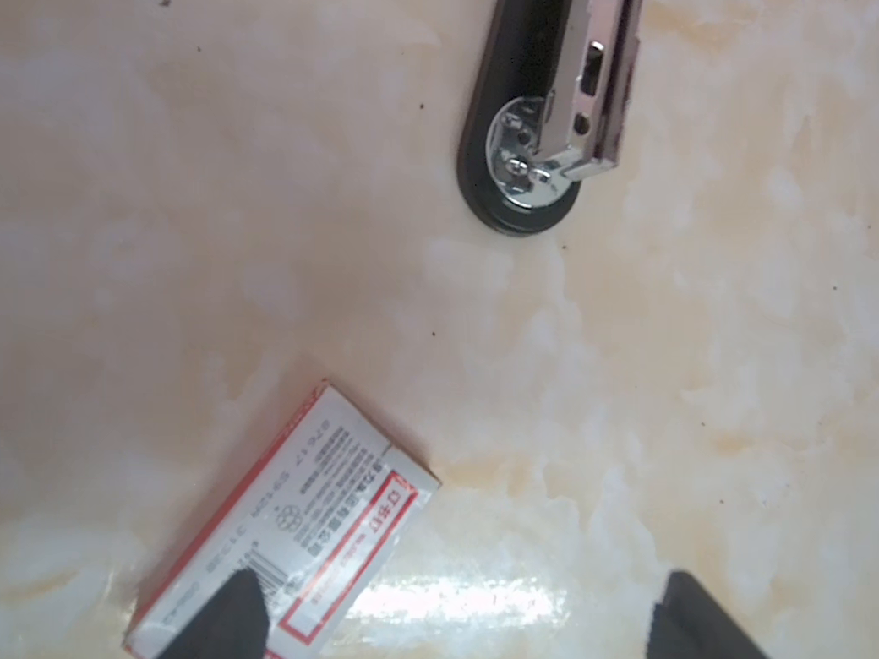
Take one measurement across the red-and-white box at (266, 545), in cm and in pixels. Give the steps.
Real size ≈ 4.1 cm
Endpoints: (219, 509), (350, 610)
Apparent size = √((350 - 219)² + (610 - 509)²) = 165 px
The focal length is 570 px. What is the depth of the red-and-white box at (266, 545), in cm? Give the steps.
Depth = focal length · real size / apparent size = 570 · 4.1 / 165 = 14.2 cm
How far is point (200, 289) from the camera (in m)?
0.141
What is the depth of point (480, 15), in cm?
16.1
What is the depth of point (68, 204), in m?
0.131
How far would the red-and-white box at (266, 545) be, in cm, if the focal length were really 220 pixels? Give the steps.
Depth = focal length · real size / apparent size = 220 · 4.1 / 165 = 5.5 cm
